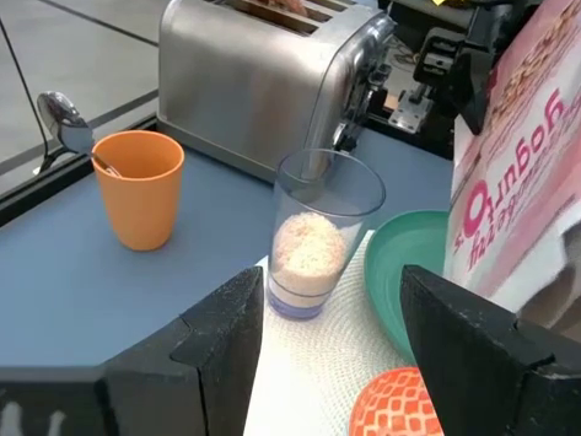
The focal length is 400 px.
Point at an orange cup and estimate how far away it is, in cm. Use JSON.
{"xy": [138, 188], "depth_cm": 34.5}
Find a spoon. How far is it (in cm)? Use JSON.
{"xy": [62, 113], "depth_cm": 31.2}
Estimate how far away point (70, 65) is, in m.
2.22
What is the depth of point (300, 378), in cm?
34.6
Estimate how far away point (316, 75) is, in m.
0.42
